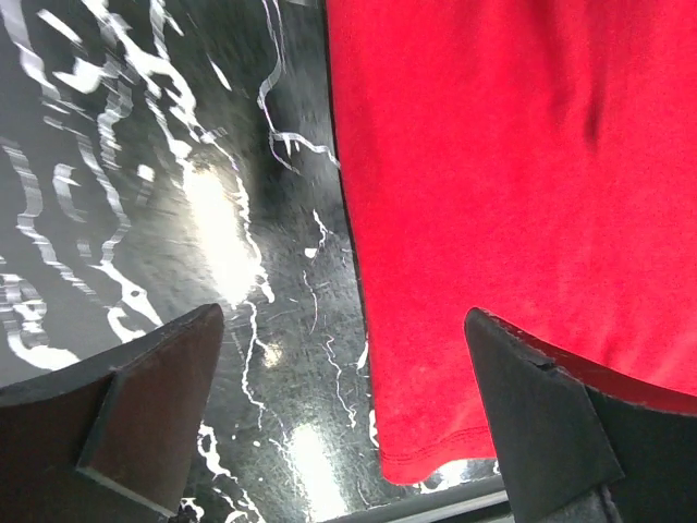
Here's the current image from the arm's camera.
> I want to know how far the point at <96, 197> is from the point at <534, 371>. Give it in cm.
20.8 centimeters
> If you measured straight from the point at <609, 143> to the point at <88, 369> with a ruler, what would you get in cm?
24.0 centimeters
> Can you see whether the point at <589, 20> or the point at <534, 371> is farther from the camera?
The point at <589, 20>
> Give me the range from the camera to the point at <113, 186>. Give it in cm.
20.7 centimeters
